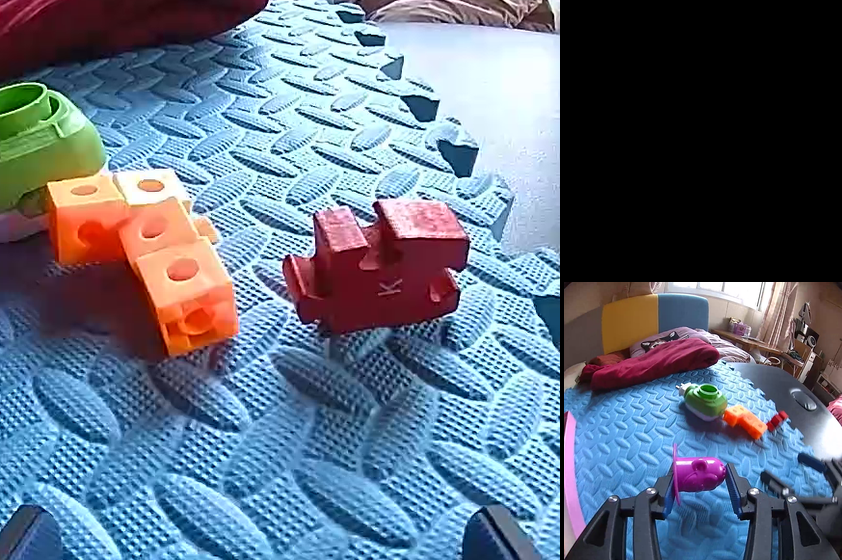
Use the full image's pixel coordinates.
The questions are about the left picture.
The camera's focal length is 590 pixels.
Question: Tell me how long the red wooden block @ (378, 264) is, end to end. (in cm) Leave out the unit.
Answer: 4.8

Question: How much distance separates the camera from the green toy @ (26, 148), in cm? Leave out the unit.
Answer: 16.3

